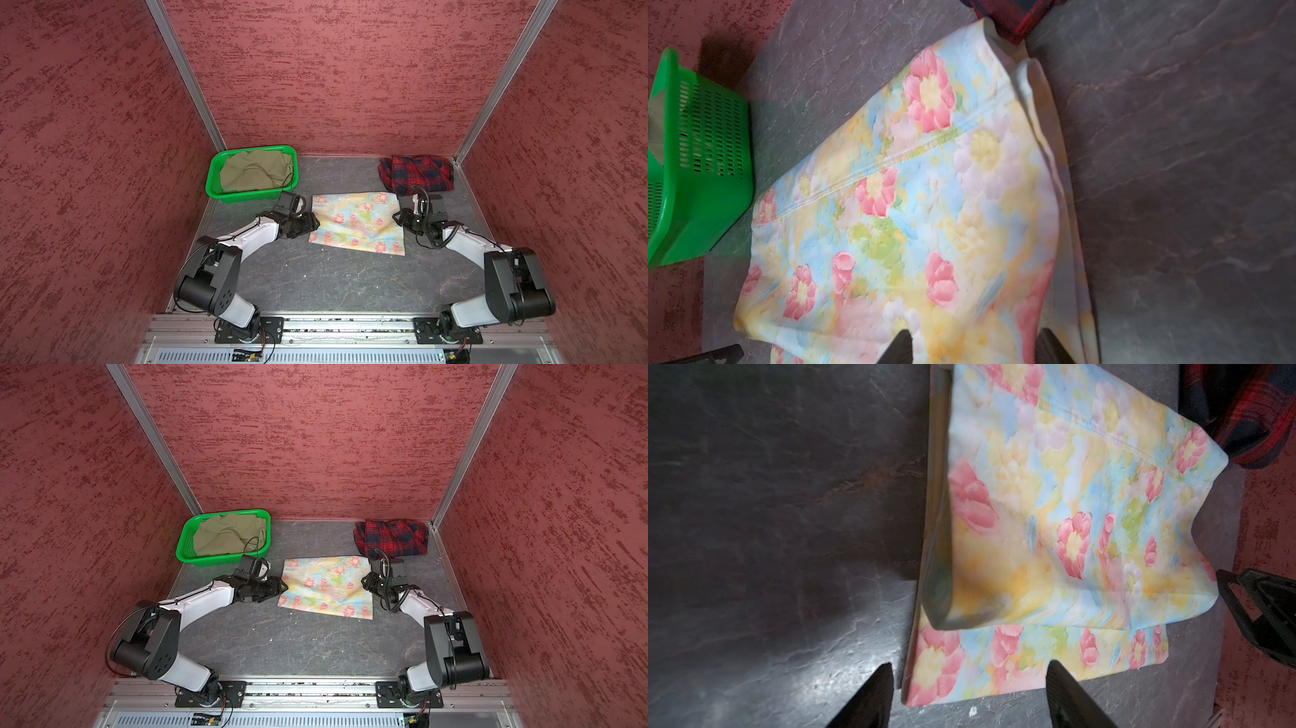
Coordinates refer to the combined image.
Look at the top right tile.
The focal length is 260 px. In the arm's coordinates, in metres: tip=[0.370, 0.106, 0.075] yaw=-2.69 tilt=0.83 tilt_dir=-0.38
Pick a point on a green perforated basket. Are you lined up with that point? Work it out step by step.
Green perforated basket: at (690, 177)
Going straight down, the gripper lands at: (1015, 316)
Offset right in the picture ≈ -0.429 m
Offset up in the picture ≈ 0.107 m
Picture right, in the arm's axes = (cos(yaw), sin(yaw)) = (cos(-2.69), sin(-2.69)) = (-0.900, -0.436)
Picture up, in the arm's axes = (-sin(yaw), cos(yaw)) = (0.436, -0.900)
Move = offset right × picture right + offset up × picture up = -0.429 × (-0.900, -0.436) + 0.107 × (0.436, -0.900) = (0.433, 0.091) m
New position = tip + move = (0.370, 0.106) + (0.433, 0.091) = (0.803, 0.197) m
Length of the move = √(0.433² + 0.091²) = 0.442 m
Lined up (within 0.02 m)? 0.442 ≥ 0.02, so no
